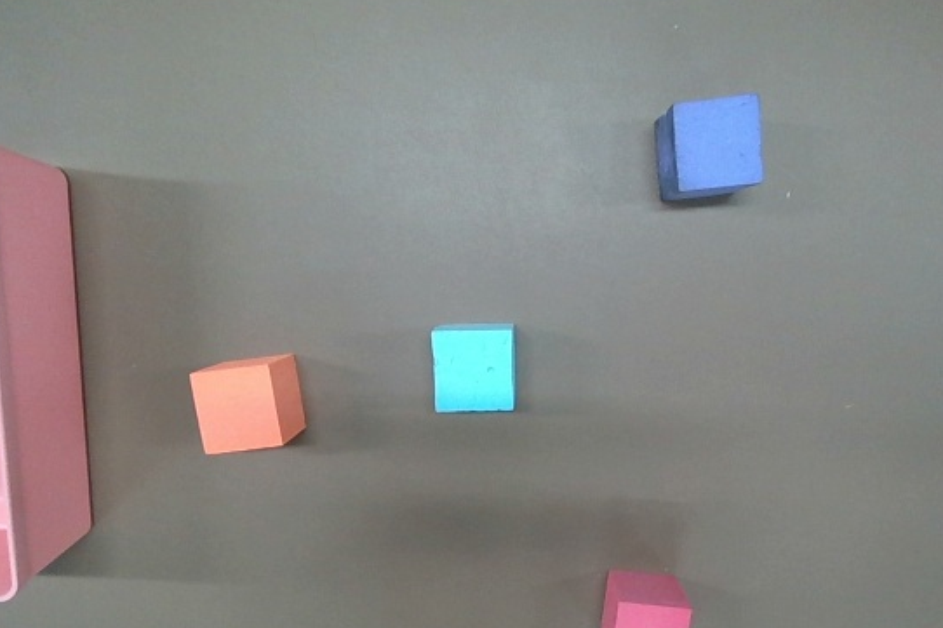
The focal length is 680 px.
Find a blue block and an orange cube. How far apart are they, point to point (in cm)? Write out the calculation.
Blue block: pixel (708, 141), depth ≈ 46.0 cm
Orange cube: pixel (246, 399), depth ≈ 49.2 cm
Offset in the image plane ≈ 37.4 cm
Depth offset = 49.2 - 46.0 = 3.2 cm
Total distance = sqrt(offset in the image plane^2 + depth offset^2) = sqrt(37.4^2 + 3.2^2) = 37.5 cm
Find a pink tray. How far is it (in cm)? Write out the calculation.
Pixel: (21, 512)
Edge pixels: (20, 157), (20, 585)
Apparent size = 585 - 157 = 428 px
True size ≈ 30.1 cm
Distance = focal length * true size / apparent size = 680 * 30.1 / 428 = 47.8 cm
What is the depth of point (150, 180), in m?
0.521
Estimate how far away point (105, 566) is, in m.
0.585
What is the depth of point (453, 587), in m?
0.587
